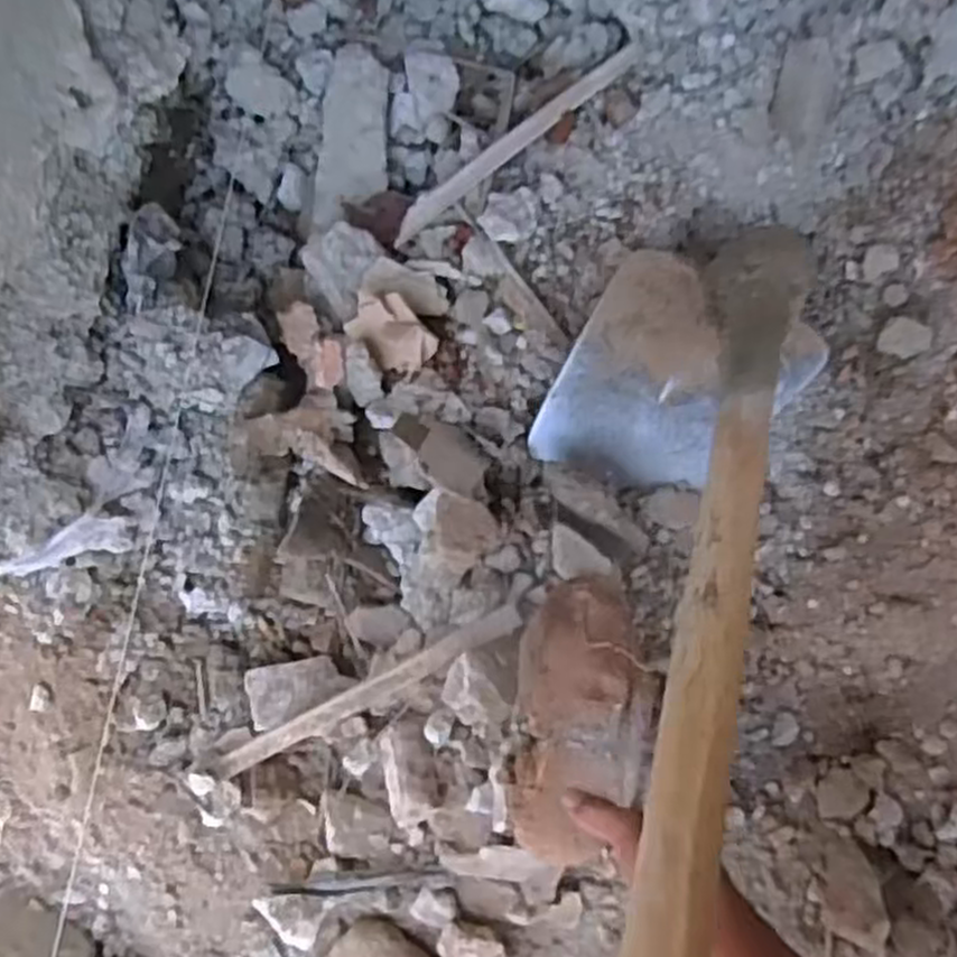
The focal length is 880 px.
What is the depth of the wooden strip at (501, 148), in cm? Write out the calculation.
Endpoints: (399, 231), (636, 45)
Real size ≈ 25.5 cm
Size in the image = √((636 - 399)² + (231 - 45)²) = 301 px
Depth = focal length · real size / size in the image = 880 · 25.5 / 301 = 74.6 cm
